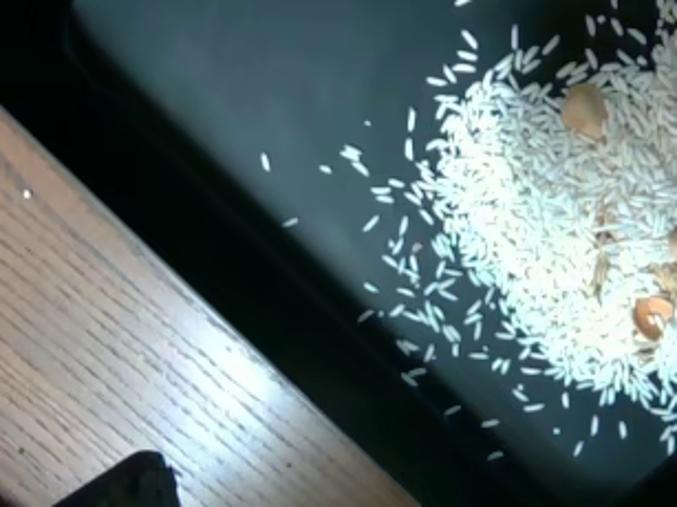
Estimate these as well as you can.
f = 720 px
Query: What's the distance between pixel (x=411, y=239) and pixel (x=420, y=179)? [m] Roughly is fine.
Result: about 0.02 m
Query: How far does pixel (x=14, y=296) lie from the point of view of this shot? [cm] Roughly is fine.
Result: about 27 cm
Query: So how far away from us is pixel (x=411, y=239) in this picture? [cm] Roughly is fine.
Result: about 23 cm
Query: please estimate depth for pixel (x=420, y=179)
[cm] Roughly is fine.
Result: about 23 cm
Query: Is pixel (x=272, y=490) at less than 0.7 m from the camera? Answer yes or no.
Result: yes
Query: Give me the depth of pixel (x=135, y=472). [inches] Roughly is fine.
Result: about 4 in
